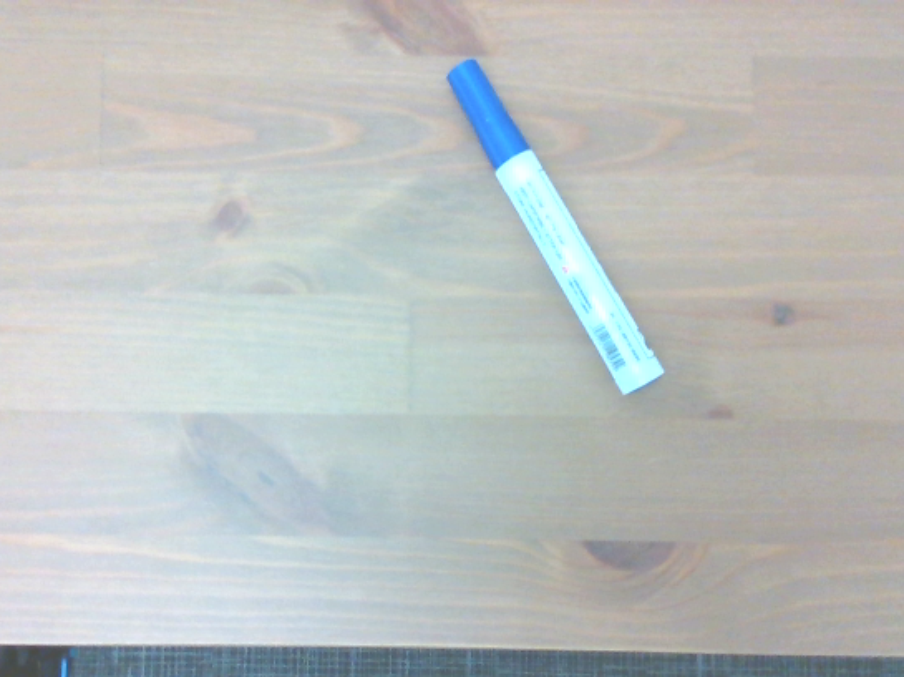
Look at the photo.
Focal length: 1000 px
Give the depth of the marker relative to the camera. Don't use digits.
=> Thirty-six centimetres
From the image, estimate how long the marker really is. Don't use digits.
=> Thirteen centimetres
